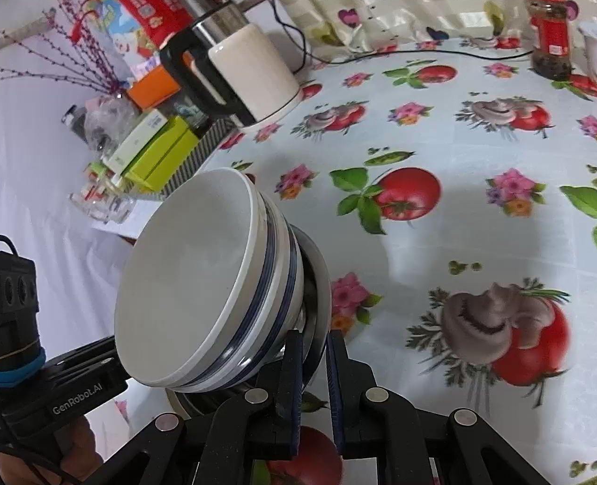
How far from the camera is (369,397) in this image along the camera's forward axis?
7.2 centimetres

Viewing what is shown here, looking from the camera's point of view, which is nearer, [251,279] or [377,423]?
[377,423]

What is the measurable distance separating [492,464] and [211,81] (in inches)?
20.95

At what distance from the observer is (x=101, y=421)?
30.6 centimetres

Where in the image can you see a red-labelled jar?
(551, 34)

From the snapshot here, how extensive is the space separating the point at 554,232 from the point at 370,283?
0.163 m

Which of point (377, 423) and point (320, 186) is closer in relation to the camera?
point (377, 423)

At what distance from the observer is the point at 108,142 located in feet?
2.578

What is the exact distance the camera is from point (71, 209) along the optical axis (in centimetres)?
85.6

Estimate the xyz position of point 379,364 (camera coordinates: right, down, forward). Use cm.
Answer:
(5.7, 8.6, 18.6)

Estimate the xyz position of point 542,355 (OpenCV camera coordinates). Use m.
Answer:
(0.159, 0.070, 0.126)

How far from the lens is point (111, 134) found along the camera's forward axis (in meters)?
0.722

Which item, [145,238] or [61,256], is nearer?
[145,238]

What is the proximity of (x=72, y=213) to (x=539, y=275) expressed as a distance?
4.169ft

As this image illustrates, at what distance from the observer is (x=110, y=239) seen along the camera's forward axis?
99.9 centimetres

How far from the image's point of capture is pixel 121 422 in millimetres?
284

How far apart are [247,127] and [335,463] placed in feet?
1.682

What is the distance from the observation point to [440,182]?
242 millimetres
